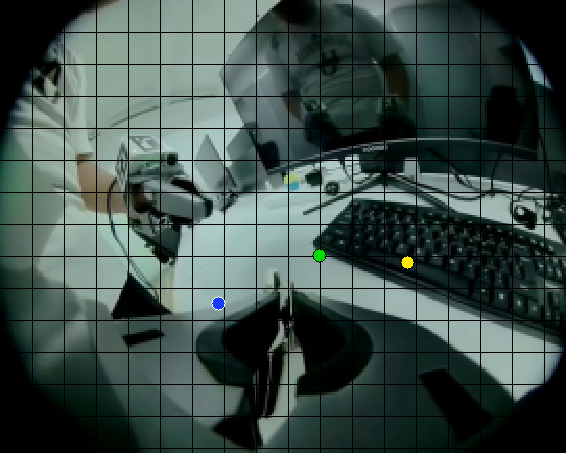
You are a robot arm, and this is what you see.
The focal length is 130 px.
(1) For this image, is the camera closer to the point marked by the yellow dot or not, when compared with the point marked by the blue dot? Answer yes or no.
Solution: yes
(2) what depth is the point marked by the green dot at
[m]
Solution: It's roughly 0.196 m from the lens.
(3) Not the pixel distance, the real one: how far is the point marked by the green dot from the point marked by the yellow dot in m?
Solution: Just about 0.116 m.
